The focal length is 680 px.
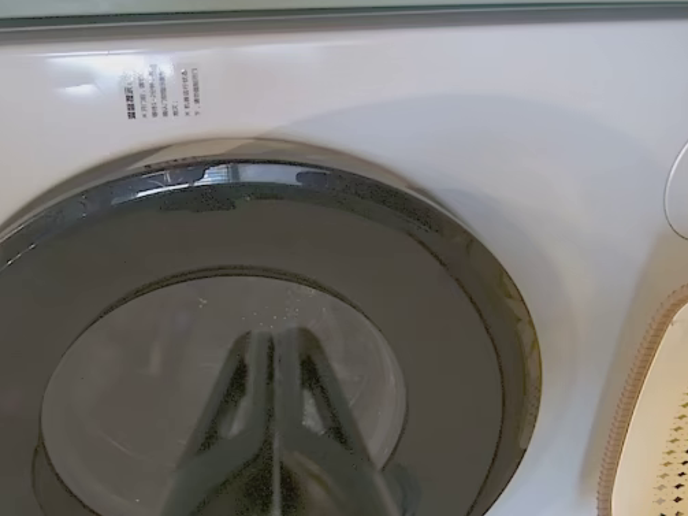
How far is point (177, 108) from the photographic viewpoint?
0.414 meters

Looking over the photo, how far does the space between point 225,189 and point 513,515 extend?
459mm

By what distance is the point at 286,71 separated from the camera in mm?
417

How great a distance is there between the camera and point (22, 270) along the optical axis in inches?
16.52

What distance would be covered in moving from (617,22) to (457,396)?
0.288 m

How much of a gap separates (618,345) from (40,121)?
0.483 meters

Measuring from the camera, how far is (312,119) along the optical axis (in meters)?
0.436

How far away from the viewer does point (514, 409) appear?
541 millimetres

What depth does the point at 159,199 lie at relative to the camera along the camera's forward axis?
0.401 meters

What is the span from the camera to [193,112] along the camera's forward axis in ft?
1.371

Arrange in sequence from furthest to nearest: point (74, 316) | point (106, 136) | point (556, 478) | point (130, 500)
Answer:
point (556, 478)
point (130, 500)
point (74, 316)
point (106, 136)

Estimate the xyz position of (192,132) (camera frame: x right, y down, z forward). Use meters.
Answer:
(-0.097, -0.080, 0.424)

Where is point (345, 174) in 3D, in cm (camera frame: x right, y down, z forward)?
(0.1, -5.0, 41.2)

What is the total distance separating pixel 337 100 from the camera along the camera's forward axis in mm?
433

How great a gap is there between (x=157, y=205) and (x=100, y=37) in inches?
4.11

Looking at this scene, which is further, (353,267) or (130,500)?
(130,500)

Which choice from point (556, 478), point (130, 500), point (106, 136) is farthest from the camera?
point (556, 478)

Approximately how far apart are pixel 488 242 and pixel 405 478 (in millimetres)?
220

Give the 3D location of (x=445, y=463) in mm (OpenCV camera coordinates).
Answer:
(84, 172, 569)

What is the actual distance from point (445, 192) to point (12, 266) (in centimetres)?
29.5

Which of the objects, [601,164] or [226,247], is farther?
[601,164]

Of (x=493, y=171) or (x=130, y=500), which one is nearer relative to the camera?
(x=493, y=171)

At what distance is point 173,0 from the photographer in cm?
38.4
